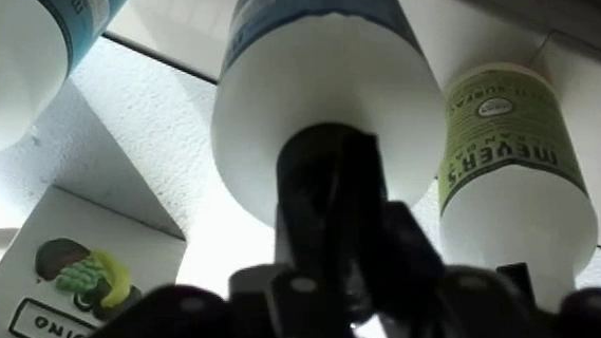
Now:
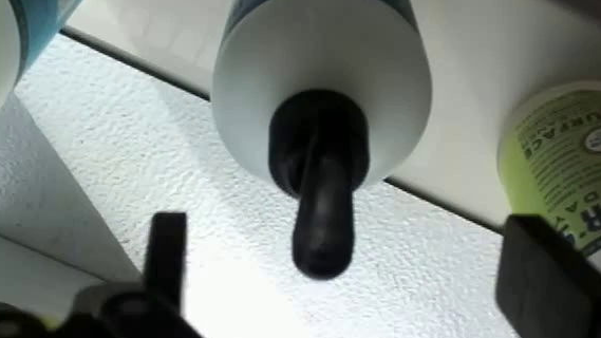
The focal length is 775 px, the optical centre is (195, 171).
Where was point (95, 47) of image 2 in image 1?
[129, 46]
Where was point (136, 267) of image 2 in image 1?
[169, 216]
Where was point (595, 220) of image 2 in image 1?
[469, 163]
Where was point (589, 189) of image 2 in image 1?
[471, 143]
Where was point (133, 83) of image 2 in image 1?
[159, 72]
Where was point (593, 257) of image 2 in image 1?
[461, 190]
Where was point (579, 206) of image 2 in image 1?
[463, 155]
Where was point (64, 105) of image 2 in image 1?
[109, 89]
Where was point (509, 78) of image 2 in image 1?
[439, 62]
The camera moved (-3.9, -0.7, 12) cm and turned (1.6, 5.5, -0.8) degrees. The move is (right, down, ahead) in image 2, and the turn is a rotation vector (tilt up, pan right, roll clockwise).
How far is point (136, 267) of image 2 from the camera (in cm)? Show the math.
Same point in image 1: (169, 216)
Lens distortion: small
Without the rotation = (169, 216) rotated by (-1.6, -5.5, 0.8) degrees = (93, 237)
Disparity in x = 93 − 136 = -43 px
Pixels from centre = 93 − 195 = -102 px
Depth = (focal length × move right − pixels from centre × move ahead) ÷ disparity = (775 × (-3.9) − (-102) × 12) ÷ (-43) = (-3022.5 − (-1224)) ÷ (-43) = -1798.5 ÷ (-43) = 41.8 cm
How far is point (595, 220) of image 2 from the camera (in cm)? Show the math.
Same point in image 1: (469, 163)
Lens distortion: small
Without the rotation = (469, 163) rotated by (-1.6, -5.5, 0.8) degrees = (388, 188)
Disparity in x = 388 − 595 = -207 px
Pixels from centre = 388 − 195 = 193 px
Depth = (focal length × move right − pixels from centre × move ahead) ÷ disparity = (775 × (-3.9) − 193 × 12) ÷ (-207) = (-3022.5 − 2316) ÷ (-207) = -5338.5 ÷ (-207) = 25.8 cm
